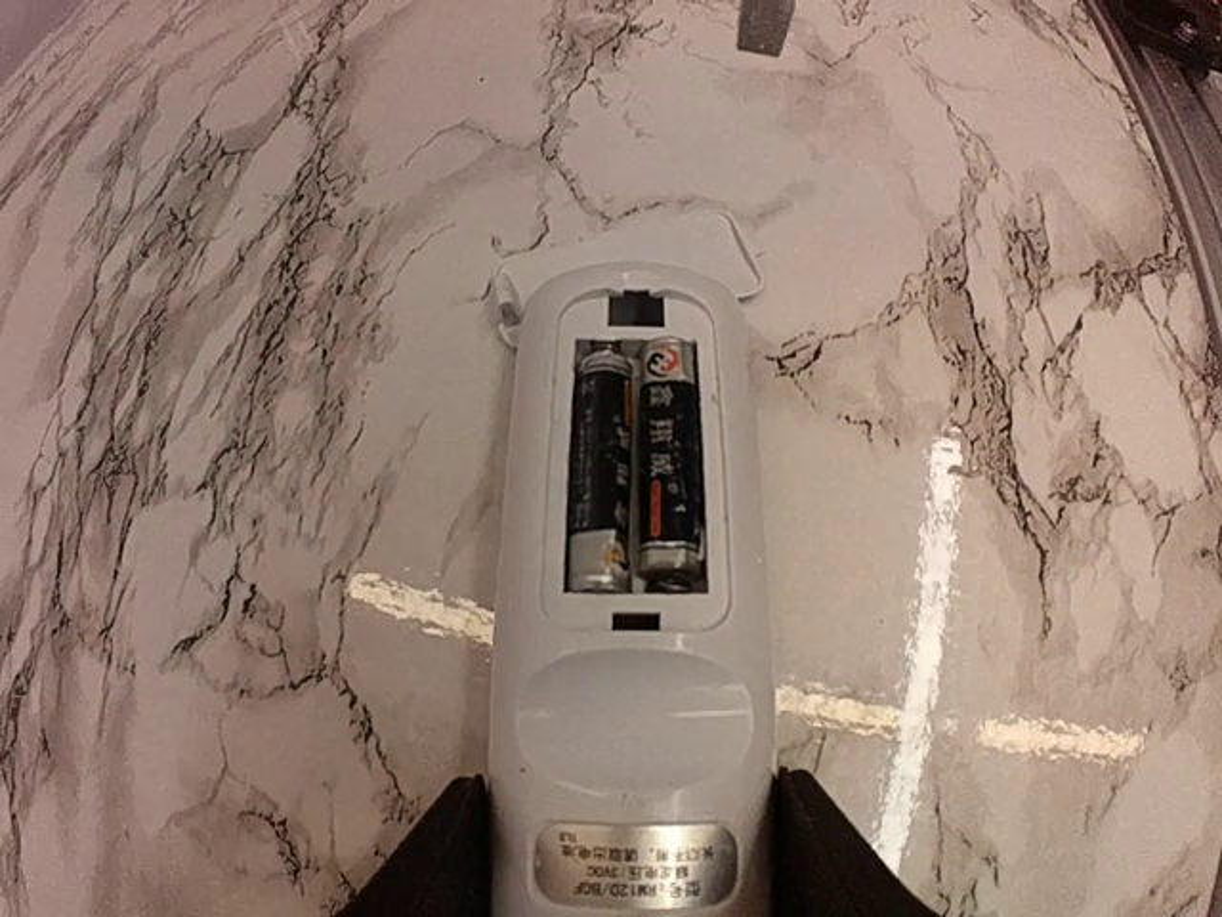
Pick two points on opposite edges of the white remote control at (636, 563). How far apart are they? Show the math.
Actual size ≈ 4.2 cm
Edges: (497, 563), (762, 563)
Size in pixels = 762 − 497 = 265 px
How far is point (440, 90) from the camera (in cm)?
17.8
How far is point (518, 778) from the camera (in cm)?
8.2
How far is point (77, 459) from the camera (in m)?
0.142
